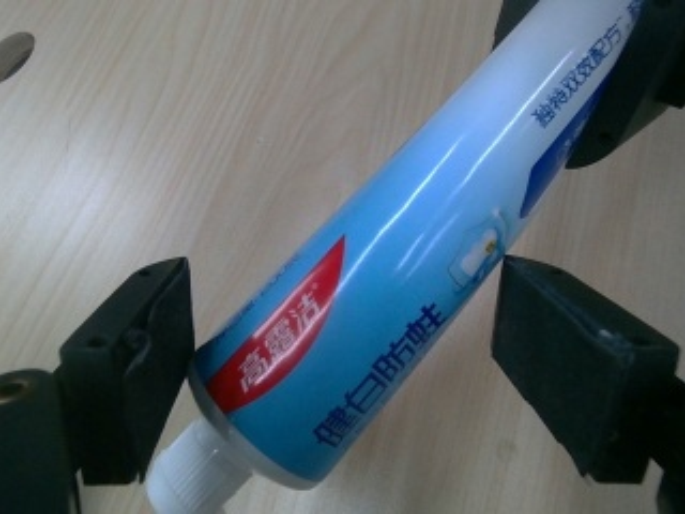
How far away does the surface at (364, 71) sit from the point where this was shot? No need to be exact.
22 centimetres.
How far back from the lens is the surface at (245, 333)? No need to be exact.
8 centimetres.
Tell me how far into the scene the surface at (200, 112) sits, measured from the camera. No need to be exact.
24 centimetres.
Please determine whether the surface at (125, 330) is closer to the camera than the surface at (403, 54). (Y/N)
Y.
in the picture how much farther away the surface at (46, 264) is than the surface at (313, 407)
No need to be exact.
14 centimetres.
Between the surface at (403, 54) and the surface at (245, 333), how far is it? No need to be exact.
18 centimetres.
